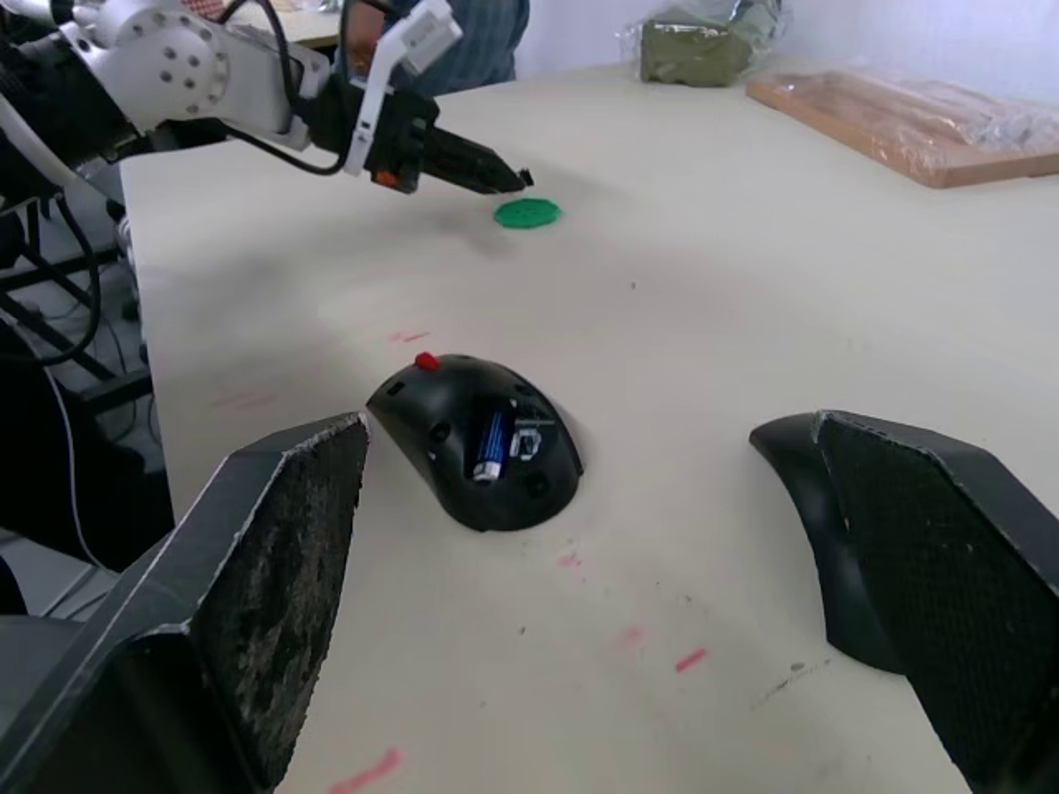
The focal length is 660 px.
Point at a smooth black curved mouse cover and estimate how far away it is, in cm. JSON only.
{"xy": [480, 430], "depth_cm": 25.6}
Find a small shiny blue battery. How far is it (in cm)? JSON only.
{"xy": [487, 470], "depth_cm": 24.5}
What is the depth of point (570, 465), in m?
0.254
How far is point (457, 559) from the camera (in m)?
0.237
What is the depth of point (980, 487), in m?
0.069
